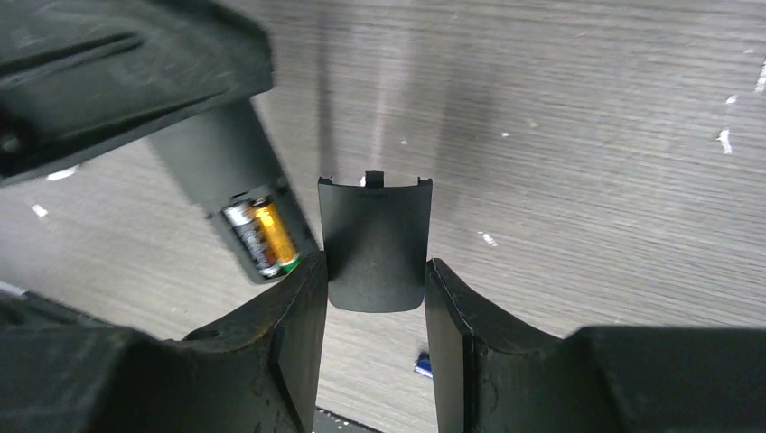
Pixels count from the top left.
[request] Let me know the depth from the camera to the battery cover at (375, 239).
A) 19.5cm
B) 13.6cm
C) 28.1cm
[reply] B) 13.6cm
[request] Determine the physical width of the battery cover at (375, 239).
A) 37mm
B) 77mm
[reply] A) 37mm
